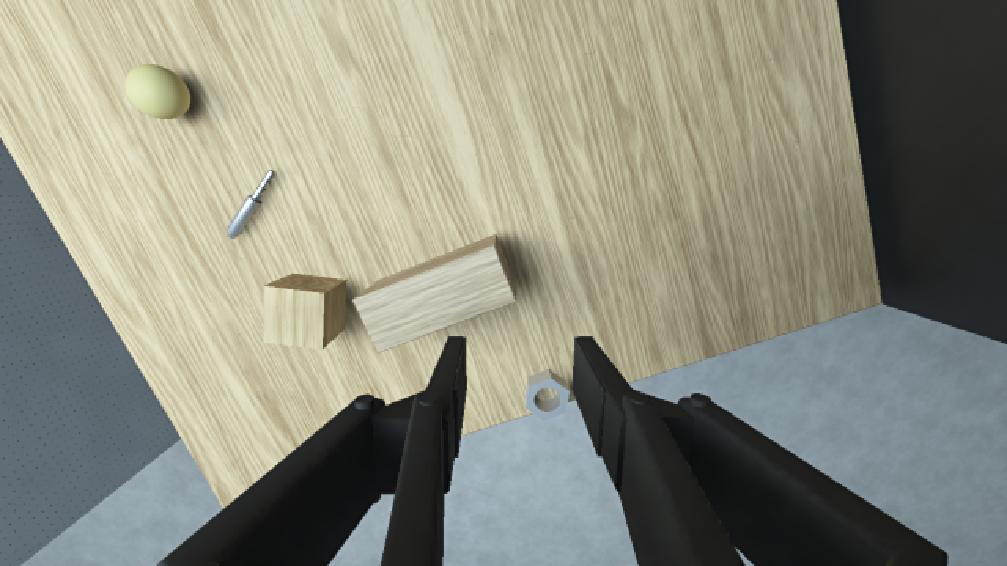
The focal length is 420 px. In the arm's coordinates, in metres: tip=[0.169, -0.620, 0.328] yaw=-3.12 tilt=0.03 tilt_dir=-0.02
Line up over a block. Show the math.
Block: at (436, 294)
Spot straight below the gripper: (510, 254)
Gap right in the picture: about -0.056 m
Gap up in the picture: about -0.020 m
Picture right, in the arm's axes = (cos(yaw), sin(yaw)) = (cos(-3.12), sin(-3.12)) = (-1.000, -0.022)
Picture up, in the arm's axes = (-sin(yaw), cos(yaw)) = (0.022, -1.000)
Move = gap right * picture right + gap up * picture up = -0.056 * (-1.000, -0.022) + (-0.020) * (0.022, -1.000) = (0.056, 0.021) m
New position = tip + move = (0.169, -0.620) + (0.056, 0.021) = (0.225, -0.599) m
Distance to move = sqrt(0.056^2 + 0.021^2) = 0.060 m
Lined up already (within 0.02 m)? 0.060 >= 0.02, so no
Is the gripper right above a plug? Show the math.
Plug: at (249, 208)
Spot straight below the gripper: (510, 254)
Gap right in the picture: about -0.225 m
Gap up in the picture: about 0.041 m
Picture right, in the arm's axes = (cos(yaw), sin(yaw)) = (cos(-3.12), sin(-3.12)) = (-1.000, -0.022)
Picture up, in the arm's axes = (-sin(yaw), cos(yaw)) = (0.022, -1.000)
Move = gap right * picture right + gap up * picture up = -0.225 * (-1.000, -0.022) + 0.041 * (0.022, -1.000) = (0.226, -0.036) m
New position = tip + move = (0.169, -0.620) + (0.226, -0.036) = (0.395, -0.656) m
Distance to move = sqrt(0.226^2 + (-0.036)^2) = 0.229 m
Lined up (within 0.02 m)? 0.229 >= 0.02, so no
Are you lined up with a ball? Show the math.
Ball: at (158, 91)
Spot straight below the gripper: (510, 254)
Gap right in the picture: about -0.268 m
Gap up in the picture: about 0.129 m
Picture right, in the arm's axes = (cos(yaw), sin(yaw)) = (cos(-3.12), sin(-3.12)) = (-1.000, -0.022)
Picture up, in the arm's axes = (-sin(yaw), cos(yaw)) = (0.022, -1.000)
Move = gap right * picture right + gap up * picture up = -0.268 * (-1.000, -0.022) + 0.129 * (0.022, -1.000) = (0.271, -0.123) m
New position = tip + move = (0.169, -0.620) + (0.271, -0.123) = (0.440, -0.743) m
Distance to move = sqrt(0.271^2 + (-0.123)^2) = 0.298 m
Lined up (within 0.02 m)? 0.298 >= 0.02, so no
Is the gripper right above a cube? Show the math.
Cube: at (304, 310)
Spot straight below the gripper: (510, 254)
Gap right in the picture: about -0.169 m
Gap up in the picture: about -0.039 m
Picture right, in the arm's axes = (cos(yaw), sin(yaw)) = (cos(-3.12), sin(-3.12)) = (-1.000, -0.022)
Picture up, in the arm's axes = (-sin(yaw), cos(yaw)) = (0.022, -1.000)
Move = gap right * picture right + gap up * picture up = -0.169 * (-1.000, -0.022) + (-0.039) * (0.022, -1.000) = (0.168, 0.043) m
New position = tip + move = (0.169, -0.620) + (0.168, 0.043) = (0.337, -0.577) m
Distance to move = sqrt(0.168^2 + 0.043^2) = 0.173 m
Lined up (within 0.02 m)? 0.173 >= 0.02, so no
